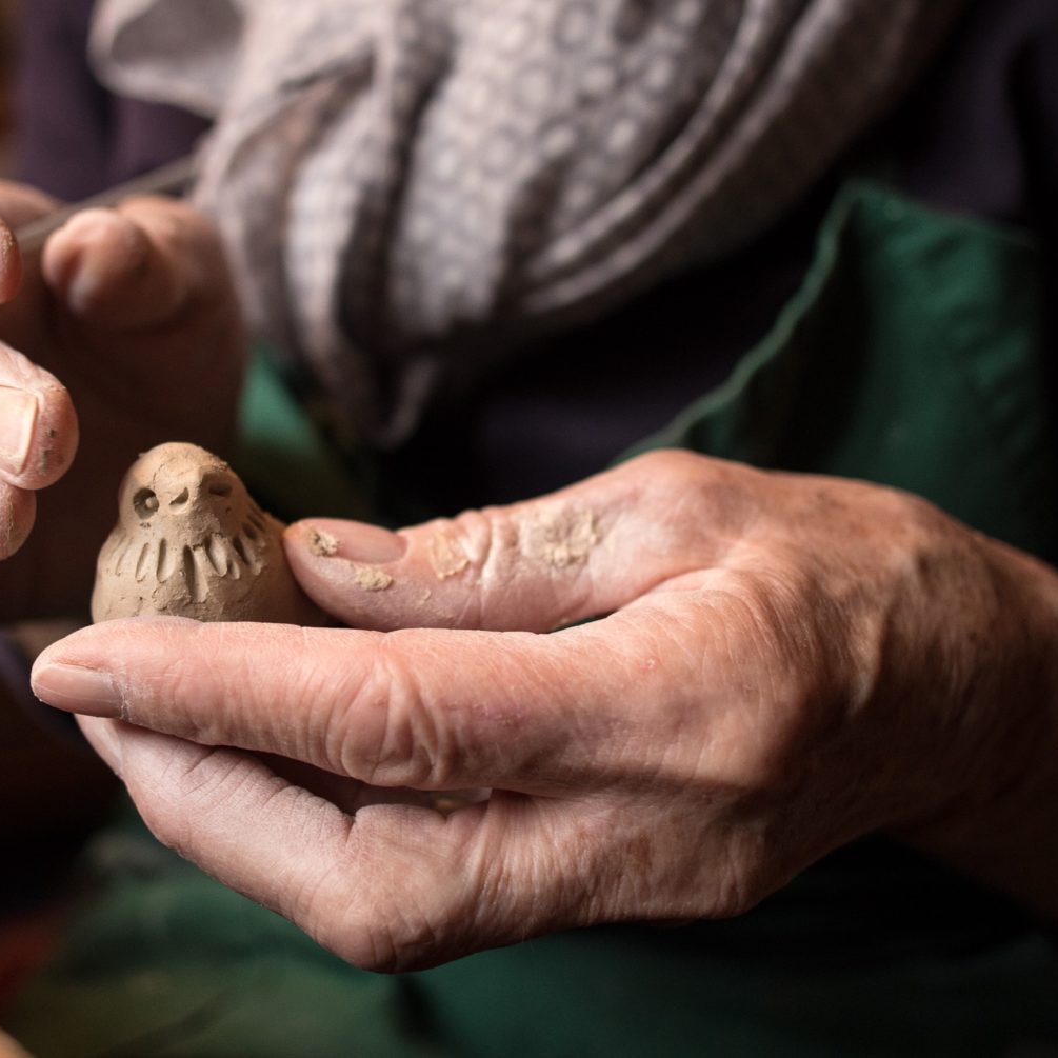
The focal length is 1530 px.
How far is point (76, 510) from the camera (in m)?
0.324
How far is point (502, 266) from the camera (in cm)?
33.3
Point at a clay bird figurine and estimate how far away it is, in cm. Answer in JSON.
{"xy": [194, 545], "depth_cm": 25.3}
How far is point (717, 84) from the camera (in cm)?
32.1
